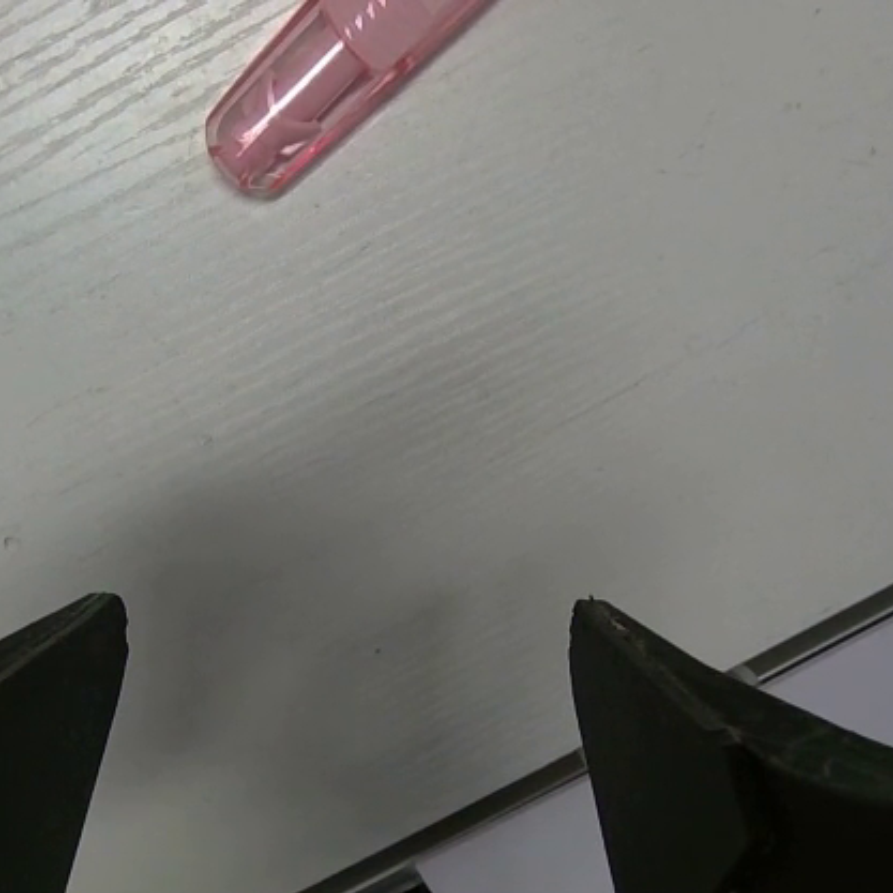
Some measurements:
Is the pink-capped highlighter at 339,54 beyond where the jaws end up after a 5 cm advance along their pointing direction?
Yes

